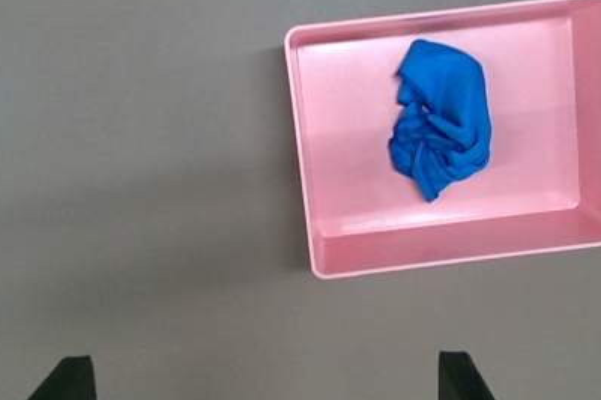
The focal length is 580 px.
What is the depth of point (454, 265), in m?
0.665
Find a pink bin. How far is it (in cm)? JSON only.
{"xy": [466, 248], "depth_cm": 59.4}
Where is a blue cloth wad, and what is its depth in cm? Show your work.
Position in the image: (437, 118)
Edge pixels: (434, 199), (451, 47)
Apparent span = √((451 - 434)² + (199 - 47)²) = 153 px
Real span ≈ 16.3 cm
Depth = focal length × real span / apparent span = 580 × 16.3 / 153 = 61.8 cm
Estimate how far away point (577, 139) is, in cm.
64.1
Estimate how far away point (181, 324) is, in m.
0.673
